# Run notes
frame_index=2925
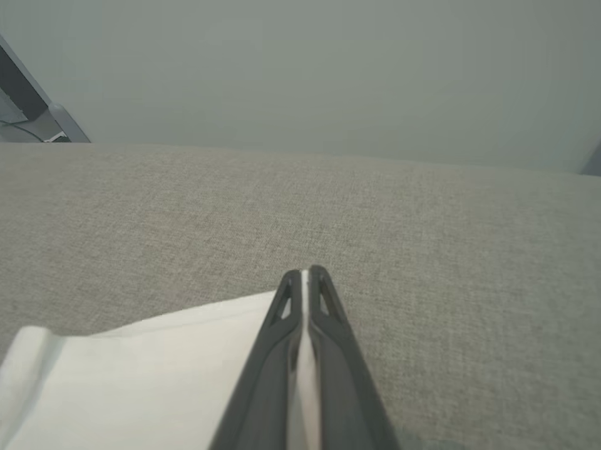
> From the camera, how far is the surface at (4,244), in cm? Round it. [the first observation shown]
18
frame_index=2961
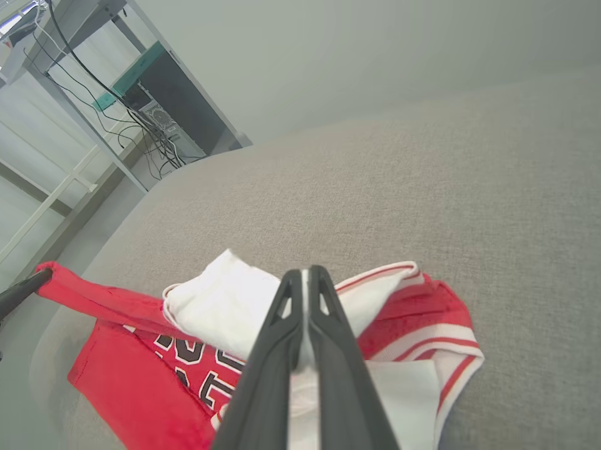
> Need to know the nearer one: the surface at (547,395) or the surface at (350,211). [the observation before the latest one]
surface at (547,395)
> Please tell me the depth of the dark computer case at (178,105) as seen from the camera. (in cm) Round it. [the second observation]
134
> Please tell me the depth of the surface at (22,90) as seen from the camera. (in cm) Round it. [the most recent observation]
161
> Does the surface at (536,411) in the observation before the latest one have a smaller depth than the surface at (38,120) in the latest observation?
yep
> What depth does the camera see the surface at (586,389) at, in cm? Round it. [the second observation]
13
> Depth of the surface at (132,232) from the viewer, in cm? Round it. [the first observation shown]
17
